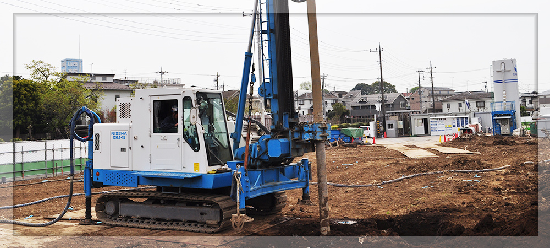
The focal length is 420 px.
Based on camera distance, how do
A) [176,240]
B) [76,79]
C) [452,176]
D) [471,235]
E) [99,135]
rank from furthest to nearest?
[76,79] > [452,176] > [99,135] > [176,240] > [471,235]

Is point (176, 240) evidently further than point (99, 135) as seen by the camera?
No

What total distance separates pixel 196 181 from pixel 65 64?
1930 inches

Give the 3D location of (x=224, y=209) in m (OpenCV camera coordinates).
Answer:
(-1.04, 1.77, 8.67)

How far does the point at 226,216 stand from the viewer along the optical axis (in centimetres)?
869

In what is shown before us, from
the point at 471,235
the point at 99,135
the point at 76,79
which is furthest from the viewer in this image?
the point at 76,79

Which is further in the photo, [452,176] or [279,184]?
[452,176]

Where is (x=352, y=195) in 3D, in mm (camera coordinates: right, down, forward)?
(2401, 2214, 12953)

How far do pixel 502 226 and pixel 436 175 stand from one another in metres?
8.62

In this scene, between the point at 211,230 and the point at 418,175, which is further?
the point at 418,175

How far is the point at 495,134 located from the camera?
35.9 meters

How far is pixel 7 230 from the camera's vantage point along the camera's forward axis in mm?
10281

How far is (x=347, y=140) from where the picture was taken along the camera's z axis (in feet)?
115

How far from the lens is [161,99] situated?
30.9 ft

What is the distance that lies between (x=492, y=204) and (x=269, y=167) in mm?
5562

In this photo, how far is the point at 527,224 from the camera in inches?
272

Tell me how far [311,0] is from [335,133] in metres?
28.4

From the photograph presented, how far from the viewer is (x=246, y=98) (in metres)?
9.46

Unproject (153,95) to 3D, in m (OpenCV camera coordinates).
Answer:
(-2.76, -0.64, 9.51)

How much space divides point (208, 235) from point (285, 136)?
8.63 feet

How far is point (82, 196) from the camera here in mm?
15172

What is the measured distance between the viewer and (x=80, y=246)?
27.9 ft

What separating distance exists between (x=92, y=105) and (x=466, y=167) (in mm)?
35325
